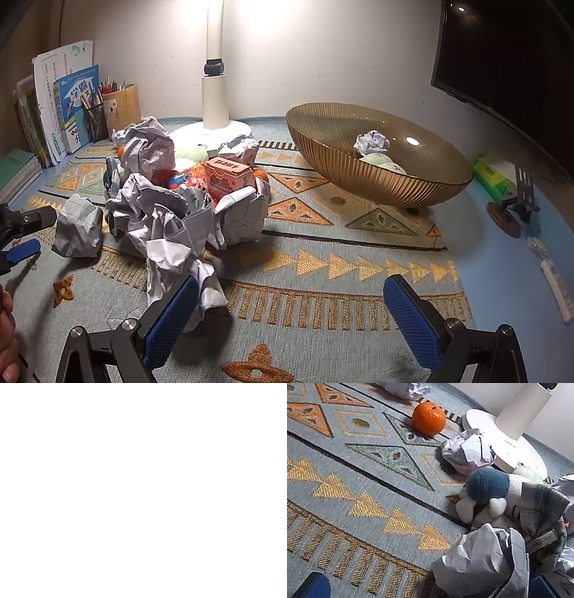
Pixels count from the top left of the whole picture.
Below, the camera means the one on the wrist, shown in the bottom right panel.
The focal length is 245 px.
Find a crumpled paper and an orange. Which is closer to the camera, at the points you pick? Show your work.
Crumpled paper: at (484, 577), depth ≈ 12.5 cm
Orange: at (429, 419), depth ≈ 25.2 cm
Compare the depths: 12.5 < 25.2
Answer: crumpled paper
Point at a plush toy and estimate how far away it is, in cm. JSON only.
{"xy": [496, 493], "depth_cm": 18.7}
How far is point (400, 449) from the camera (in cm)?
23.1
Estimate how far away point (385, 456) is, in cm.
21.3
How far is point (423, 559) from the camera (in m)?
0.161
